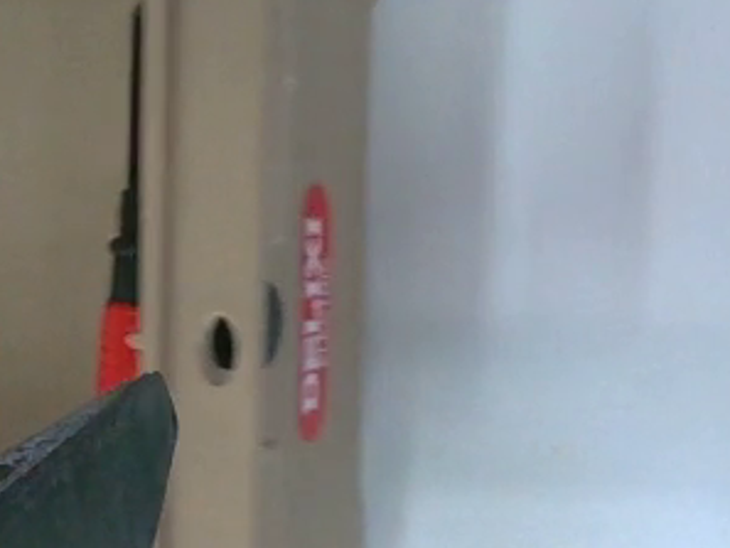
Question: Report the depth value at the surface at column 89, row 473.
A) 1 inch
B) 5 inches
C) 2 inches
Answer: B

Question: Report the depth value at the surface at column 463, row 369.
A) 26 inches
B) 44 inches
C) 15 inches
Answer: C

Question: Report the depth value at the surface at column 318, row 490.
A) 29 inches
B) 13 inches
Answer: B

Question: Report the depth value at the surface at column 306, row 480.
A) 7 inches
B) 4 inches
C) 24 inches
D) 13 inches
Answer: D

